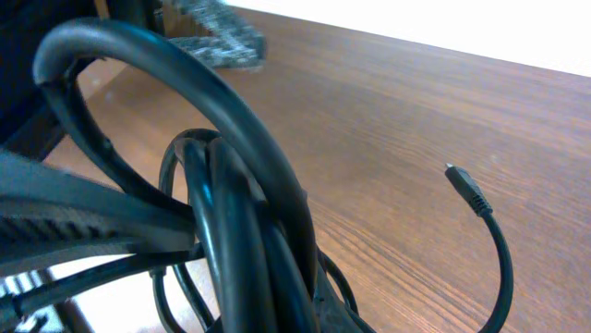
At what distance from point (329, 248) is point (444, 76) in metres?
0.360

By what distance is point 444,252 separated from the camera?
1.213 ft

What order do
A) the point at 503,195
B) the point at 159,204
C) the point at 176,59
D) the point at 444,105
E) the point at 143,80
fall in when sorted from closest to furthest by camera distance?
the point at 176,59
the point at 159,204
the point at 503,195
the point at 444,105
the point at 143,80

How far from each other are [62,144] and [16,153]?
77.2 centimetres

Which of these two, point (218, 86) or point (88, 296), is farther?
point (88, 296)

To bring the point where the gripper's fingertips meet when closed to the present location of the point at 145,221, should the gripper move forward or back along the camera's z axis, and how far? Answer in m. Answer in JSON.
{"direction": "back", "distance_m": 0.019}

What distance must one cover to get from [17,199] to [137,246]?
0.031 m

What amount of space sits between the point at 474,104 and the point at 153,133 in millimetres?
621

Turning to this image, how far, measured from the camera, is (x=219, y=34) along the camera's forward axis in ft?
0.463

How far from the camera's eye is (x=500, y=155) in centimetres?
41.7

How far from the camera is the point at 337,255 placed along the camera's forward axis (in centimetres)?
40.4

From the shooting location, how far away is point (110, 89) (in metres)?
0.807

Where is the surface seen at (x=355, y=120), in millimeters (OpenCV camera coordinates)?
(108, -77, 522)

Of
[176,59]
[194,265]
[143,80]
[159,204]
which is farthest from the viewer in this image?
[143,80]

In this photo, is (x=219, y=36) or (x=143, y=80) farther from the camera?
(x=143, y=80)

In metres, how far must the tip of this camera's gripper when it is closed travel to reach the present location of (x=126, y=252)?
0.050

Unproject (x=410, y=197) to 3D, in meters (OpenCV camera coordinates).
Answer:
(0.165, 0.046, 0.420)

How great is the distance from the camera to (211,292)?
0.419 m

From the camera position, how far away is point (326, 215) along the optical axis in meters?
0.440

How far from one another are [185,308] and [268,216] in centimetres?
42.7

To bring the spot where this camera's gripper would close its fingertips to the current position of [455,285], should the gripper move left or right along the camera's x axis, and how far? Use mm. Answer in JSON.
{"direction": "right", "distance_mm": 190}

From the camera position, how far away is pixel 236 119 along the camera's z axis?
6.3 centimetres

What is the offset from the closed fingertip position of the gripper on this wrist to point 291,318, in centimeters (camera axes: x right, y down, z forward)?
(0.0, -0.5, -3.7)

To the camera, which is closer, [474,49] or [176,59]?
[176,59]

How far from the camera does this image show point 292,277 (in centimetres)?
6.2

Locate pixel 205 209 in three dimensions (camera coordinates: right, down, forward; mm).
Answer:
(-19, 10, 66)

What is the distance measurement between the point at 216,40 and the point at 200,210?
0.107 meters
